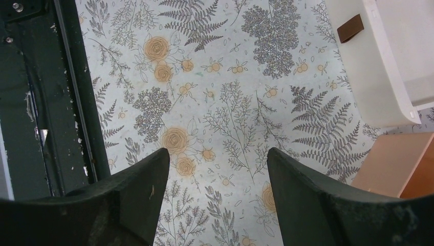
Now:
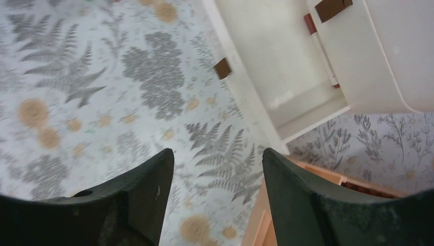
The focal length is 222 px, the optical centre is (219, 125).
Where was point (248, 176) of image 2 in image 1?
[347, 154]
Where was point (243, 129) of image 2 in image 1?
[350, 104]
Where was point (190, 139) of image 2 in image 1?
[293, 101]
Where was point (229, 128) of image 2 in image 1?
[335, 99]
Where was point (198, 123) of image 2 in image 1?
[304, 87]
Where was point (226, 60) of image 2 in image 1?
[360, 15]
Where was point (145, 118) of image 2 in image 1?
[252, 71]
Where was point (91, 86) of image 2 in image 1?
[211, 34]
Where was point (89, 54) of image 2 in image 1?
[215, 6]
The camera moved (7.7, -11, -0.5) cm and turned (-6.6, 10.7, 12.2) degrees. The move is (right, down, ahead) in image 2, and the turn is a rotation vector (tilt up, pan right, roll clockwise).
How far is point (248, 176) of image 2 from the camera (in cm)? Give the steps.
In image 1: (347, 154)
Lens distortion: small
Corrected for the turn = (347, 154) rotated by (6.6, -10.7, -12.2) degrees = (297, 106)
Shift in y = 106 - 176 = -70 px
Pixels from centre = 106 - 125 = -19 px
Depth = (focal length · move down - pixels from centre · move ahead) / shift = (222 · (-11) - (-19) · (-0.5)) / (-70) = (-2442 - 9.5) / (-70) = -2451.5 / (-70) = 35.0 cm
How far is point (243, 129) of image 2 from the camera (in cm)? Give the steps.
In image 1: (350, 104)
Lens distortion: small
Corrected for the turn = (350, 104) rotated by (6.6, -10.7, -12.2) degrees = (292, 59)
Shift in y = 59 - 129 = -70 px
Pixels from centre = 59 - 125 = -66 px
Depth = (focal length · move down - pixels from centre · move ahead) / shift = (222 · (-11) - (-66) · (-0.5)) / (-70) = (-2442 - 33) / (-70) = -2475 / (-70) = 35.4 cm
